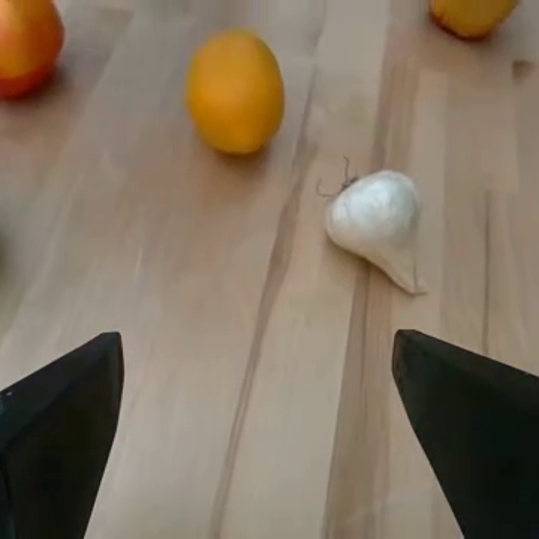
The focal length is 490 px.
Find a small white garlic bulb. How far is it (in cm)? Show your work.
Position in the image: (375, 210)
Endpoints: (332, 238), (415, 231)
Size in pixels = √((415 - 332)² + (238 - 231)²) = 83 px
True size ≈ 4.1 cm
Depth = focal length × true size / size in pixels = 490 × 4.1 / 83 = 24.2 cm
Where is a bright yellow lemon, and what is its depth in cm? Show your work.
Position in the image: (234, 81)
Endpoints: (235, 30), (235, 153)
Size in pixels = 153 - 30 = 123 px
True size ≈ 7.2 cm
Depth = focal length × true size / size in pixels = 490 × 7.2 / 123 = 28.7 cm
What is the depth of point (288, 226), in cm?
27.8
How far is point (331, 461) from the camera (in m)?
0.220
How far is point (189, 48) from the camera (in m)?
0.344
